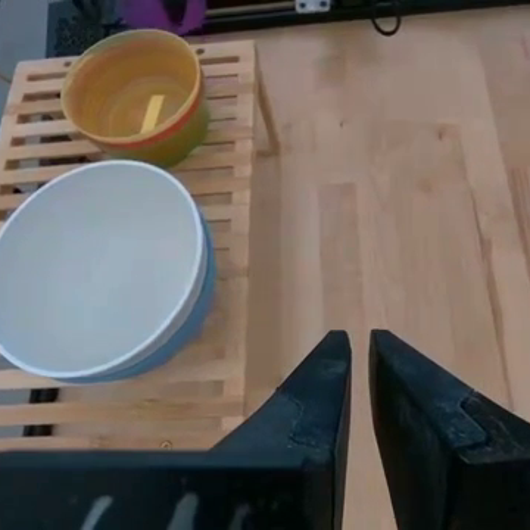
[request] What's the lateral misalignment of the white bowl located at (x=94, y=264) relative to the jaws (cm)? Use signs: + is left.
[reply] +18.0
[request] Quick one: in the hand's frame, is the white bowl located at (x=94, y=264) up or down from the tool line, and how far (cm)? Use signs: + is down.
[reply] +6.0
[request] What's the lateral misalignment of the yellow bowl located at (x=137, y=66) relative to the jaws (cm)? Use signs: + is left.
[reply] +18.3
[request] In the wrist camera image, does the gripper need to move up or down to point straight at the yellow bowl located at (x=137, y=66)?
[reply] up
